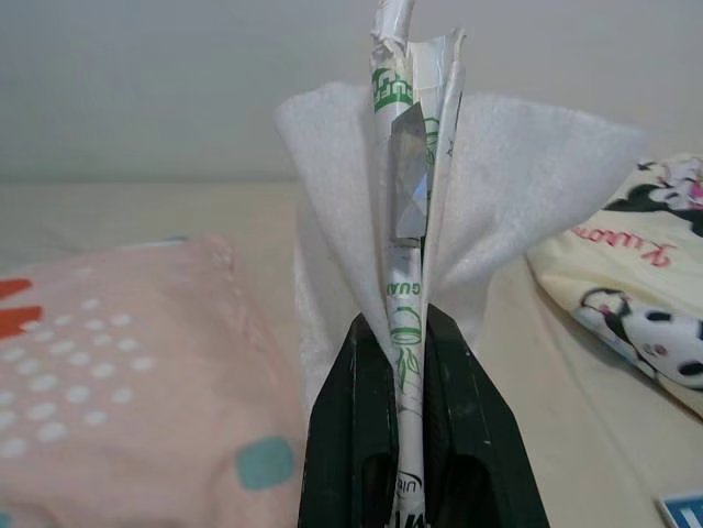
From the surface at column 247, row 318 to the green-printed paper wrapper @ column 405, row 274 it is 16 in.
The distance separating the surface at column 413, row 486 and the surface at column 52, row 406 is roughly 13 in.
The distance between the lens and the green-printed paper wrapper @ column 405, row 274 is 3 in.
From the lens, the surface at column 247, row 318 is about 18 in away.
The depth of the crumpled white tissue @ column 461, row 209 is 4 in.
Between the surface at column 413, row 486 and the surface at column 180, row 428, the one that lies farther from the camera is the surface at column 180, row 428.
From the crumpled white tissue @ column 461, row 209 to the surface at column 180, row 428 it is 12 in.
